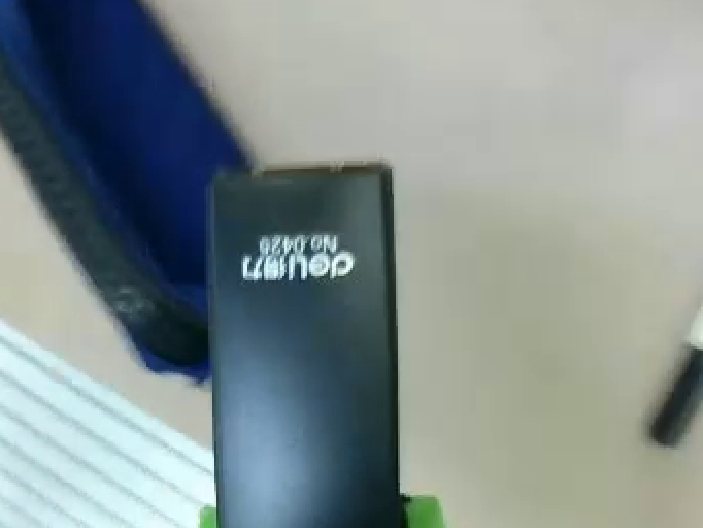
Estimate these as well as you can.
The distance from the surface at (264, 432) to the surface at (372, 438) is 1.5 centimetres.
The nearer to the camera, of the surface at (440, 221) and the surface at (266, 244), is the surface at (266, 244).
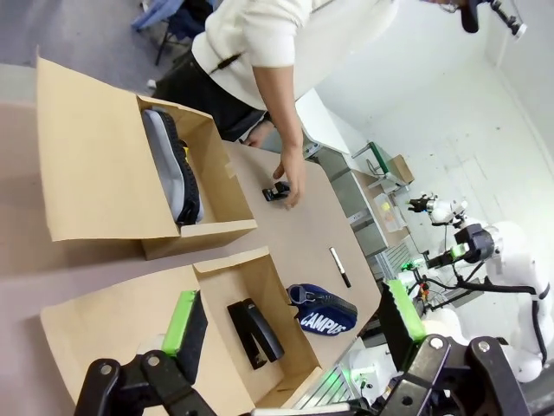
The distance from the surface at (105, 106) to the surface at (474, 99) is 366.3 centimetres.
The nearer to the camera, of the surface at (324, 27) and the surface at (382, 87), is the surface at (324, 27).
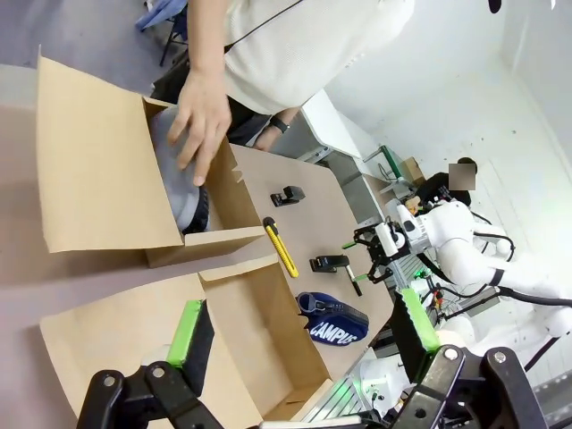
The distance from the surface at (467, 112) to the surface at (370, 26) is 302.2 centimetres.
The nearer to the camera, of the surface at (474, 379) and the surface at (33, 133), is the surface at (474, 379).
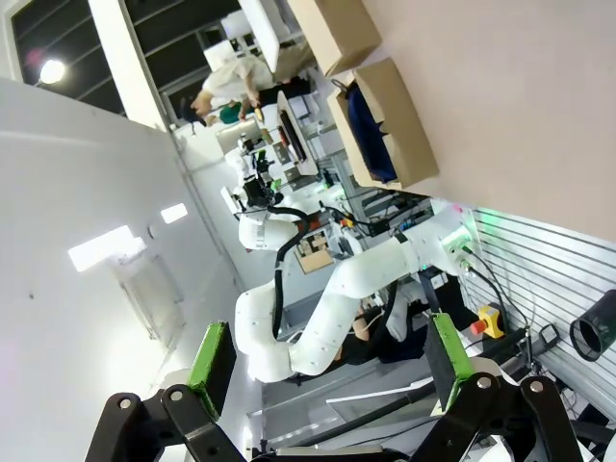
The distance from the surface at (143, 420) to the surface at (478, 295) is 107.3 centimetres.
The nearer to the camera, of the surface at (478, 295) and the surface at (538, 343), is the surface at (538, 343).
